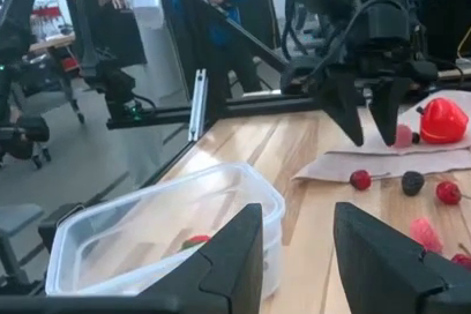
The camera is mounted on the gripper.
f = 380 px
- distance from fingertips to the dark red berry near (360, 179) (centimetres): 34.3
- the black berry near (412, 180) offset from the gripper tips along pointing direction (centimetres): 27.9
- hand lateral shift for the black berry near (412, 180) (centimetres; count left as positive): -15.4
